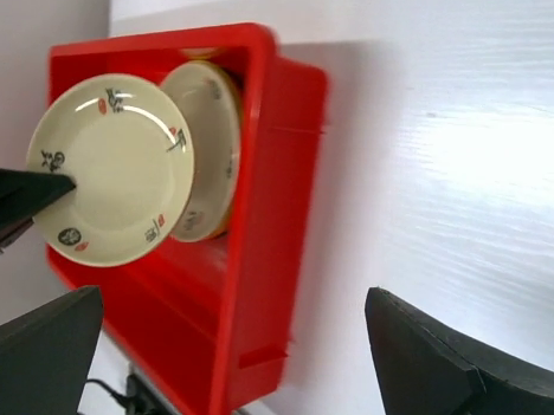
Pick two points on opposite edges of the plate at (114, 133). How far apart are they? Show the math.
Physical span ≈ 14.9 cm
Edge pixels: (99, 76), (124, 263)
Span in pixels = √((124 − 99)² + (263 − 76)²) = 189 px
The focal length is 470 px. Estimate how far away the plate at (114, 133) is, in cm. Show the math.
Distance = focal length × physical span / span in pixels = 470 × 14.9 / 189 = 37.1 cm
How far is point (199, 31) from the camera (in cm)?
31.8
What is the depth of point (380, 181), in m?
0.30
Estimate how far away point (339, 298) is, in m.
0.34
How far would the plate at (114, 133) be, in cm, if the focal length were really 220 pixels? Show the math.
Distance = focal length × physical span / span in pixels = 220 × 14.9 / 189 = 17.3 cm
